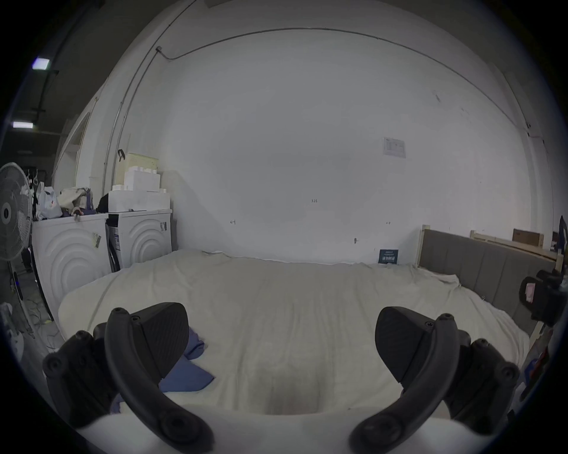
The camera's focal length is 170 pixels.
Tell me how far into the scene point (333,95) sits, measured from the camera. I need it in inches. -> 43.3 inches.
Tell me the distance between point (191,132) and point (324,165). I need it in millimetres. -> 1295 millimetres.
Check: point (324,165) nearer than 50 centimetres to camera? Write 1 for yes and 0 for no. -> 0
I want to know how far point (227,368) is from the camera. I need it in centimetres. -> 30.0 centimetres.
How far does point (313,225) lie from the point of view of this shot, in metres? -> 1.242 metres.
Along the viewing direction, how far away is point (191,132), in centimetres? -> 129.6 centimetres.
